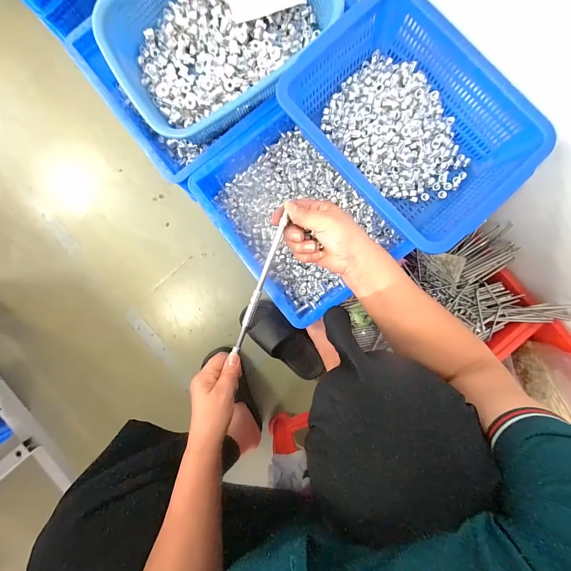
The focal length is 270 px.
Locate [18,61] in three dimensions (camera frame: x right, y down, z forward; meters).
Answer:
(-0.750, -0.628, 0.761)

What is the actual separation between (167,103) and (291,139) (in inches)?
8.44

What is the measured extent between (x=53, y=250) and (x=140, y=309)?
0.30m

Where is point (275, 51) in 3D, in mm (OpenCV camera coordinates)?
(-16, -377, 439)

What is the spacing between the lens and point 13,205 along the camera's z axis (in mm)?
774

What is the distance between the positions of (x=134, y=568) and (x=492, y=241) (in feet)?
2.53

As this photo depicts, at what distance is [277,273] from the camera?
1.597 ft

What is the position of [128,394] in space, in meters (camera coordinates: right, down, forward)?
(-0.438, 0.304, 0.759)

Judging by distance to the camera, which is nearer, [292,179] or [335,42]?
[335,42]

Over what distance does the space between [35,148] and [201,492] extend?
1004mm

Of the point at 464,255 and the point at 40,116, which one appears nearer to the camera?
the point at 464,255

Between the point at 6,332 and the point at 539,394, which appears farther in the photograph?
the point at 6,332

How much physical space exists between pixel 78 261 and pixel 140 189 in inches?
10.68

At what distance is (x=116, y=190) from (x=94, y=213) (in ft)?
0.30

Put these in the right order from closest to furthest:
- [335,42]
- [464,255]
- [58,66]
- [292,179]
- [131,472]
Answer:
1. [335,42]
2. [131,472]
3. [292,179]
4. [464,255]
5. [58,66]

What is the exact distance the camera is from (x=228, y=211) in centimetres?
49.6

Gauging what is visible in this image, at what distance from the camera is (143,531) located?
1.175 feet

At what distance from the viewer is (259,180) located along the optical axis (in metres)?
0.49

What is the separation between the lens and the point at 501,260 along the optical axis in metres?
0.56

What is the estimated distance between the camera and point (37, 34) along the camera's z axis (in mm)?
738

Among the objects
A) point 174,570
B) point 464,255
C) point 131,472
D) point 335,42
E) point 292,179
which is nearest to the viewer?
point 174,570

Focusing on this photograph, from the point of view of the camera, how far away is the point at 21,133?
0.78 meters

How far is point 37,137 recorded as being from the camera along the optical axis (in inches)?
30.73
